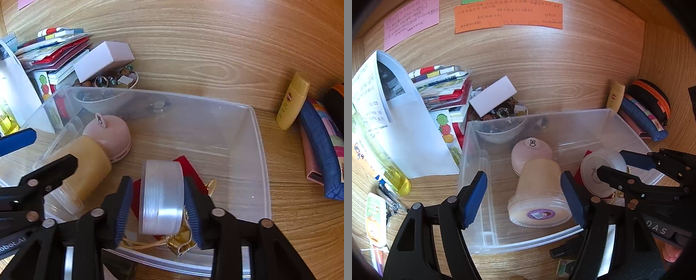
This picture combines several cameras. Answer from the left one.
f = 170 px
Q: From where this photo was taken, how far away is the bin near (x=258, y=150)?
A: About 12.8 cm from the camera.
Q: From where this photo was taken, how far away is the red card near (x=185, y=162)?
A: About 18.3 cm from the camera.
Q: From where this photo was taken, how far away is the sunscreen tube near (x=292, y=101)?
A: About 21.1 cm from the camera.
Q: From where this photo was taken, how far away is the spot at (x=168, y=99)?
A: About 18.1 cm from the camera.
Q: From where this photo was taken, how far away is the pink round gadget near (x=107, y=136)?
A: About 17.8 cm from the camera.
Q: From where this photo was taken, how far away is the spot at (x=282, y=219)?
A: About 15.1 cm from the camera.
